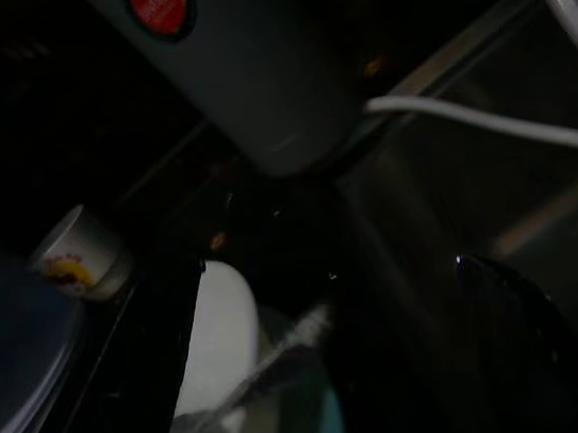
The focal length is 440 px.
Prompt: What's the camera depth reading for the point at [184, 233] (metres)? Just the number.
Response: 0.421

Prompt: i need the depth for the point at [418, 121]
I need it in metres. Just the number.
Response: 0.348

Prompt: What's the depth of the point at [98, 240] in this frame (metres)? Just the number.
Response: 0.419

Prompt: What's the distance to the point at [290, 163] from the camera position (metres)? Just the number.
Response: 0.342

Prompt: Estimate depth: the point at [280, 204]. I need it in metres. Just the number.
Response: 0.337

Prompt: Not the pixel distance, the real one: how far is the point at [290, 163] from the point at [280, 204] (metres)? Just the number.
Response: 0.034

